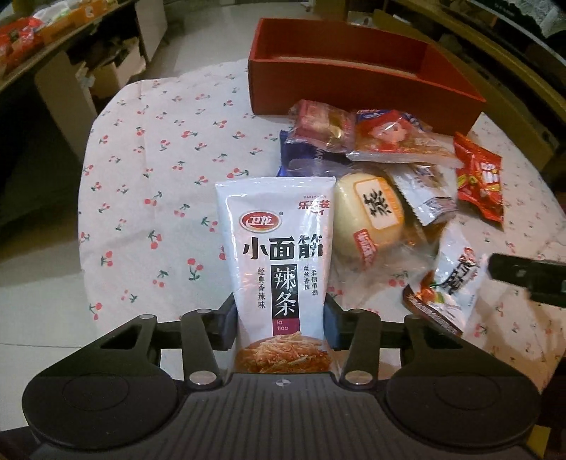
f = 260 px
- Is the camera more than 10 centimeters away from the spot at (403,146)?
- Yes
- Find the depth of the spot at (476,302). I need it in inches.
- I'd say 7.1 inches.
